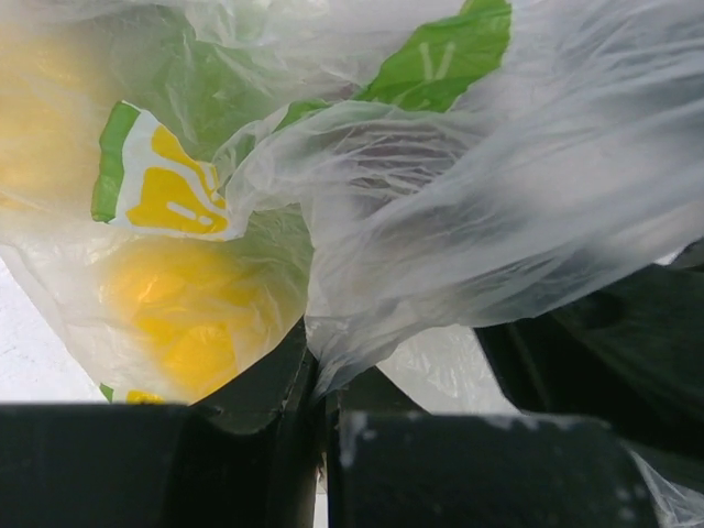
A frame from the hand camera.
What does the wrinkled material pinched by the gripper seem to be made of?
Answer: It seems to be made of thin, translucent plastic film.
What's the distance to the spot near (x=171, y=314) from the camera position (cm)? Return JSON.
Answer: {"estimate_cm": 22.2}
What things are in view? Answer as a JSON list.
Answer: ["clear plastic bag or wrapping with green and yellow print", "yellow contents seen through the plastic", "black gripper jaws", "dark object at the right", "white surface"]
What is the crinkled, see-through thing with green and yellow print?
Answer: It looks like a plastic bag or wrapper.
